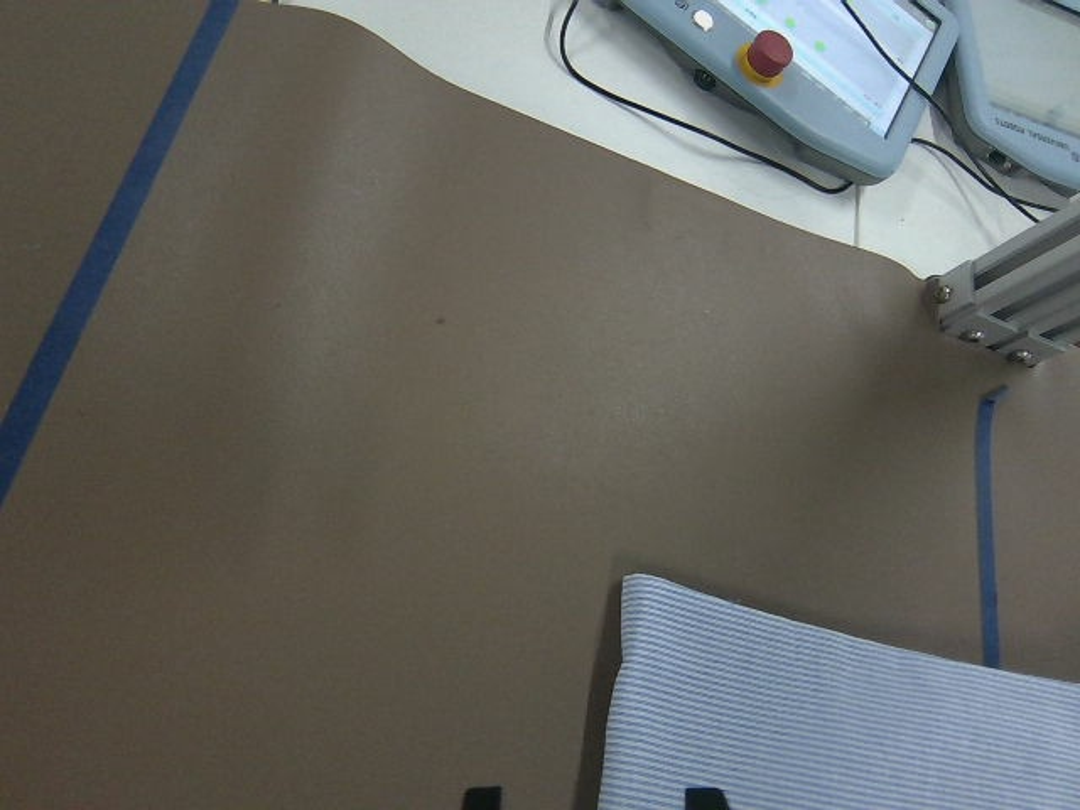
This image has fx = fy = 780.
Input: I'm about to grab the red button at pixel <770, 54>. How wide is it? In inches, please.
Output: 1.1 inches.
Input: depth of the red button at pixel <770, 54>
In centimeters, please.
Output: 51.9 centimeters.
